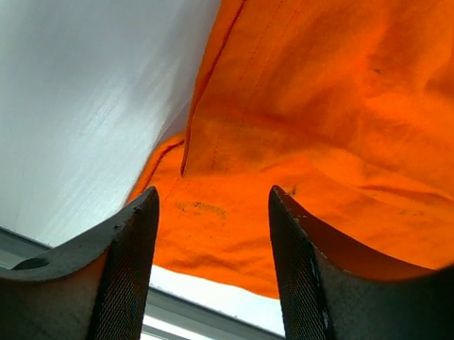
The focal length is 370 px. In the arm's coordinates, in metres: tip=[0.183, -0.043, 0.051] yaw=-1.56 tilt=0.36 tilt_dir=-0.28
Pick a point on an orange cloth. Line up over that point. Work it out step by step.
Orange cloth: pixel (355, 88)
Going straight down, the gripper lands at: (205, 168)
Error right in the picture: about 0.070 m
Error up in the picture: about 0.029 m
Picture right, in the arm's axes = (cos(yaw), sin(yaw)) = (cos(-1.56), sin(-1.56)) = (0.011, -1.000)
Picture up, in the arm's axes = (-sin(yaw), cos(yaw)) = (1.000, 0.011)
Move = error right * picture right + error up * picture up = 0.070 * (0.011, -1.000) + 0.029 * (1.000, 0.011) = (0.030, -0.070) m
Goal = tip + move = (0.183, -0.043) + (0.030, -0.070) = (0.213, -0.113) m
Distance to move = sqrt(0.030^2 + (-0.070)^2) = 0.076 m
Lined up before the move (within 0.02 m)? 0.076 >= 0.02, so no
